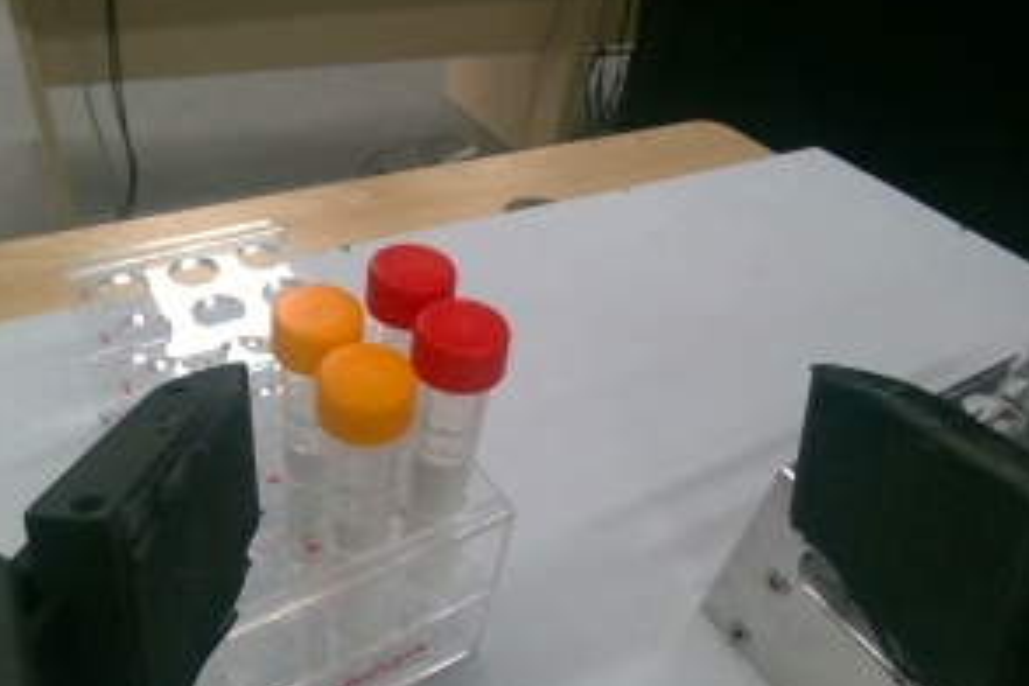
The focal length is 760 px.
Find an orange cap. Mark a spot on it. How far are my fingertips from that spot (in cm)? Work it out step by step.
Where the fingertips would meet: pixel (515, 412), depth: about 11.2 cm
Orange cap: pixel (369, 379), depth: about 15.4 cm
Forward = object depth - fingertip depth = 15.4 - 11.2 = 4.2 cm
Right of the fingertips: about -2.6 cm
Down from the fingertips: about -0.6 cm
Straight-line distance = sqrt(forward^2 + right^2 + down^2) = sqrt(4.2^2 + (-2.6)^2 + (-0.6)^2) = 5.0 cm
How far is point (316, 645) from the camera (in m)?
0.192
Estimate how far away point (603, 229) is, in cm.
45.2
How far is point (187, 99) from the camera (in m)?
2.151
